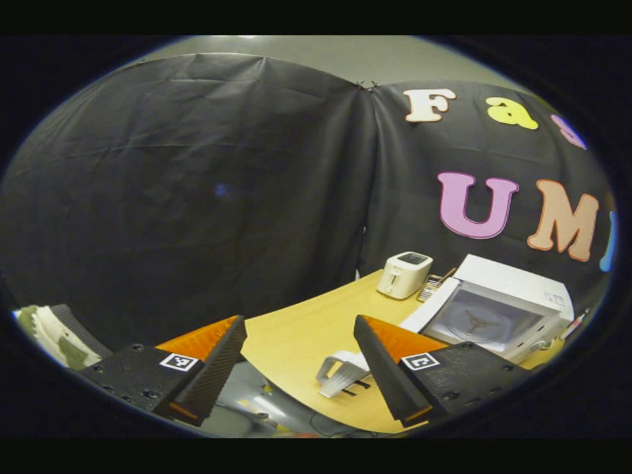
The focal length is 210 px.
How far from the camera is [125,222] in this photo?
1.329ft

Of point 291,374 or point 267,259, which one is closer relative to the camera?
point 291,374

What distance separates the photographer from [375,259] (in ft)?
3.195

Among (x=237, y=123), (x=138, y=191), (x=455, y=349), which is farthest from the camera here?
(x=237, y=123)

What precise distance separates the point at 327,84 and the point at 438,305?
0.946m

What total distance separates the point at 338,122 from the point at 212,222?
656 mm

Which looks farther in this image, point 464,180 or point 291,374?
point 464,180

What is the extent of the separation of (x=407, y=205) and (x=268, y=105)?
2.282 ft

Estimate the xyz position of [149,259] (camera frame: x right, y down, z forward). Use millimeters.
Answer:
(-489, 74, 472)

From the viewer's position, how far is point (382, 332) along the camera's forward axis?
0.114 metres

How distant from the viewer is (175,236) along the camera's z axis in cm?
51.3

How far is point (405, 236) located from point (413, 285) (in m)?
0.281

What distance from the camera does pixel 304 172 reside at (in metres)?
0.729

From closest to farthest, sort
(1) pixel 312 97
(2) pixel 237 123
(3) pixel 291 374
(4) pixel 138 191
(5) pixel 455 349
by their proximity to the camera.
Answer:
(5) pixel 455 349
(3) pixel 291 374
(4) pixel 138 191
(2) pixel 237 123
(1) pixel 312 97

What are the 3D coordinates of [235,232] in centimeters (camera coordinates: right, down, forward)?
(-25.4, -1.6, 62.8)

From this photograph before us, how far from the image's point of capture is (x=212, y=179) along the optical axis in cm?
54.3

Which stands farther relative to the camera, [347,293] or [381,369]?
[347,293]

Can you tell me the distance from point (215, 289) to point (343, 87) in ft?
3.525

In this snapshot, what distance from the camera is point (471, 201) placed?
0.610 meters

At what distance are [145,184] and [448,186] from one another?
1011mm

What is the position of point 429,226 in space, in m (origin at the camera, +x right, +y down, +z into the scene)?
(0.463, -0.052, 0.765)

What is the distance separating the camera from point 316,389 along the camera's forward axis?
30.5 cm

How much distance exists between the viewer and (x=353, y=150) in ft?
2.720
